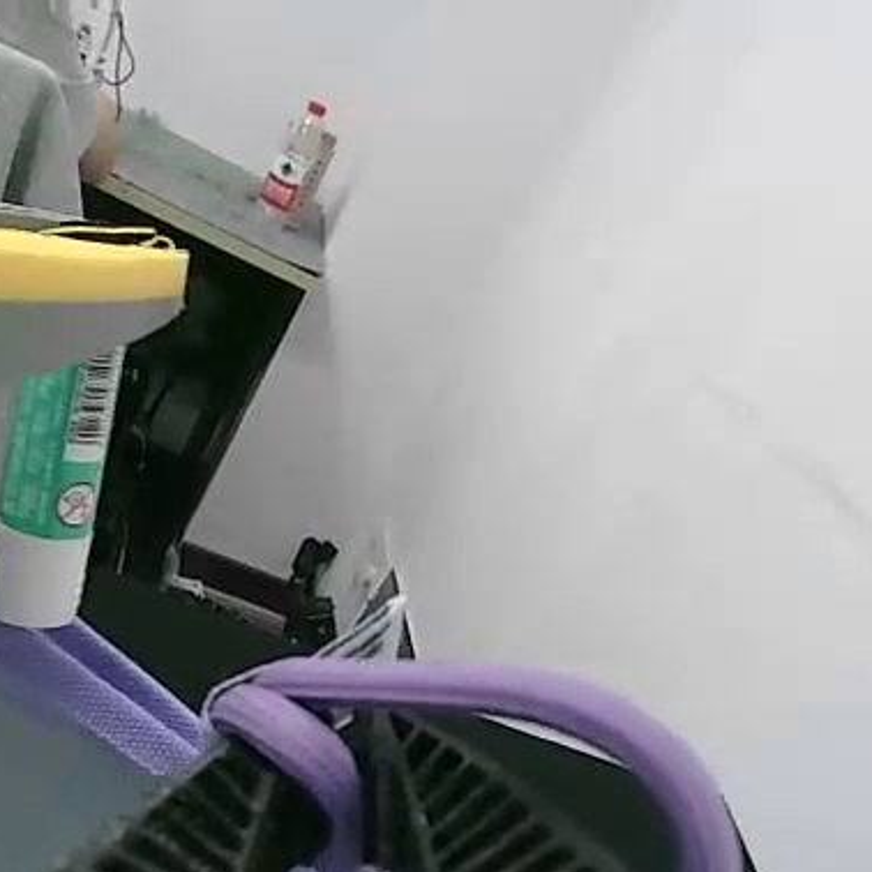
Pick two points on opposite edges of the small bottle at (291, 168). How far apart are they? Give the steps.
Physical span ≈ 18.4 cm
Edges: (272, 208), (324, 105)
Span in the image = √((324 - 272)² + (208 - 105)²) = 115 px
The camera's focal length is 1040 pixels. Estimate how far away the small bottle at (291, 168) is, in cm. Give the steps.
Distance = focal length · physical span / span in the image = 1040 · 18.4 / 115 = 166.4 cm
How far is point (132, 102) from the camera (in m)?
1.782
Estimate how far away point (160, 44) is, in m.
1.743
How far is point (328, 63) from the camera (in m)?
1.732
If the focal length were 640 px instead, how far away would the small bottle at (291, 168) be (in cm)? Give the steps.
Distance = focal length · physical span / span in the image = 640 · 18.4 / 115 = 102.4 cm
